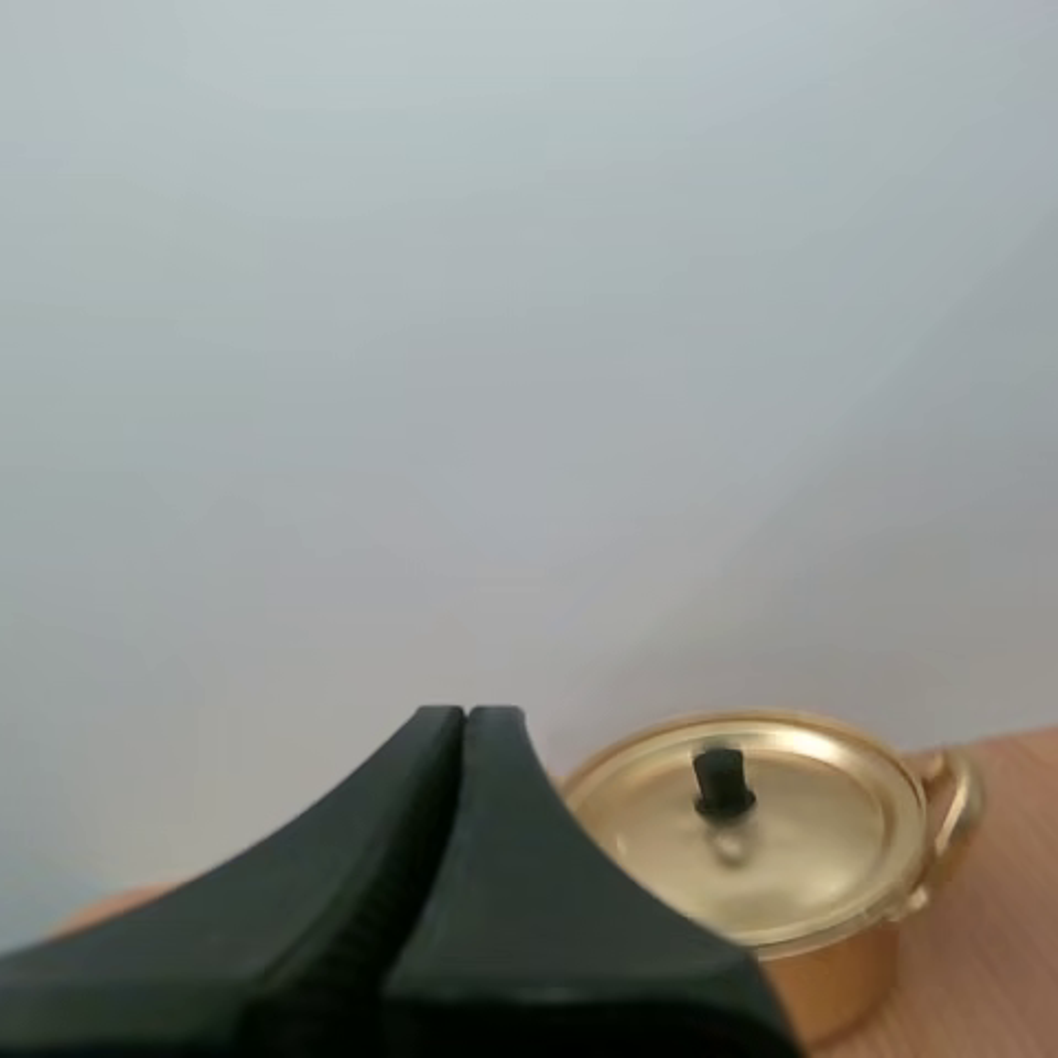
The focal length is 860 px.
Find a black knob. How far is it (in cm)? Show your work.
Position in the image: (726, 799)
Endpoints: (720, 749), (728, 821)
Span in the image = √((728 - 720)² + (821 - 749)²) = 72 px
Real span ≈ 3.1 cm
Distance = focal length × real span / span in the image = 860 × 3.1 / 72 = 37.0 cm
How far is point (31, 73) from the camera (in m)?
0.412
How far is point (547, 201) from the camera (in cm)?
43.9
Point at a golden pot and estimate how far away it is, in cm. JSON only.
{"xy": [779, 827], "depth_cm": 36.1}
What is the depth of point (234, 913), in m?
0.062
